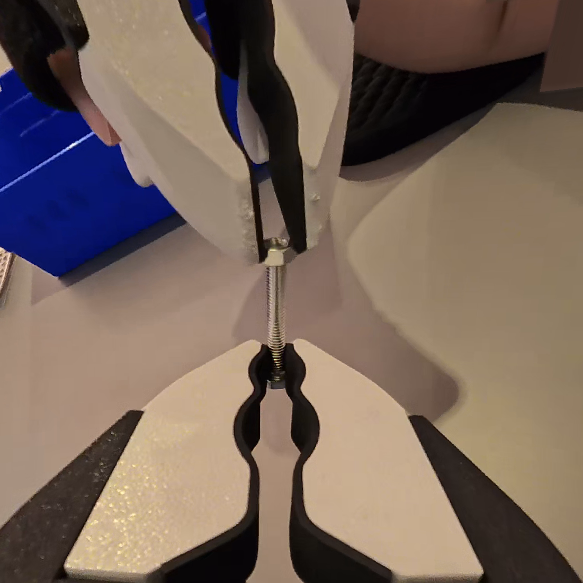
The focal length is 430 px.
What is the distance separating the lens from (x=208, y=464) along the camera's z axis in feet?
0.251

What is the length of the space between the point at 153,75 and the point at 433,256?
24.2 cm

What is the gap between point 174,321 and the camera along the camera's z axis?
0.356 m

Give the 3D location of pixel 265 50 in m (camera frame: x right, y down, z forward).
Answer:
(-0.006, -0.054, 0.111)

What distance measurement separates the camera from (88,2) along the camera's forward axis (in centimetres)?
9.6

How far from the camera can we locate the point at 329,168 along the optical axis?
116 millimetres

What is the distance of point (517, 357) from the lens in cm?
24.6

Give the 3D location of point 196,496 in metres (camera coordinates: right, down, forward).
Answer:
(-0.017, 0.036, 0.069)

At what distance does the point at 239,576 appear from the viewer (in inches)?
2.62

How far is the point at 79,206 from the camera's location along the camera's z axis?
39.2cm

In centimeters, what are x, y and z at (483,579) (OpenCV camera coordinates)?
(2.9, 4.3, 5.7)

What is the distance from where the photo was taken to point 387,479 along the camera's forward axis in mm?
75

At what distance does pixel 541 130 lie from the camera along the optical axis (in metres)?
0.332
